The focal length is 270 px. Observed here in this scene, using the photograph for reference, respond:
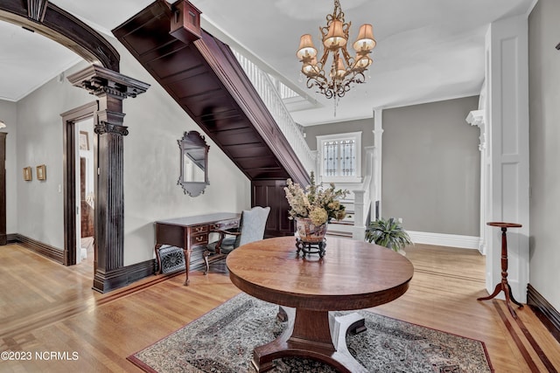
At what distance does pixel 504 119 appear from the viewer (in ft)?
9.32

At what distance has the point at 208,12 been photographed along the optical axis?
8.77ft

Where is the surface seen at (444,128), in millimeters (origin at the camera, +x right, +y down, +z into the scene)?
(3211, -1124, 5227)

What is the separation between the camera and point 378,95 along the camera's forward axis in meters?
5.06

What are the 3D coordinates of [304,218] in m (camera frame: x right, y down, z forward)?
(0.18, 0.23, 1.92)

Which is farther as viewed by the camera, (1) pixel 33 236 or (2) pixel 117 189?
(1) pixel 33 236

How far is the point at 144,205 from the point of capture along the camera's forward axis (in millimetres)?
3418

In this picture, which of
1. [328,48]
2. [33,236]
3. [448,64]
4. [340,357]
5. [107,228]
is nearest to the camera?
[340,357]

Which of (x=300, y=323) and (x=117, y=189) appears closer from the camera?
(x=300, y=323)

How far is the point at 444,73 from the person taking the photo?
162 inches

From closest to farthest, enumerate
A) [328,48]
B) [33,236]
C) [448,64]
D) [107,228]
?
[328,48]
[107,228]
[448,64]
[33,236]

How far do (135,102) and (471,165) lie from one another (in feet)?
18.6

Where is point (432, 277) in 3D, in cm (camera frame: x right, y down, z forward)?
(200, 119, 351)

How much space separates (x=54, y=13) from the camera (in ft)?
8.36

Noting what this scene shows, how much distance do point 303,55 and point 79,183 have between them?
3.72m

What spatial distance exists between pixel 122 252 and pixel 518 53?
484cm

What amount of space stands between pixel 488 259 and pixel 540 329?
0.93 meters

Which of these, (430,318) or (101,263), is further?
(101,263)

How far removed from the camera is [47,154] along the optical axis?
14.2ft

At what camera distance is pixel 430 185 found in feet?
17.7

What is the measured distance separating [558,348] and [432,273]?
1.67m

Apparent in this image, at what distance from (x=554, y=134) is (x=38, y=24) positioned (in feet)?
15.4

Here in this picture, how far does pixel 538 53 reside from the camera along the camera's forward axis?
256 centimetres
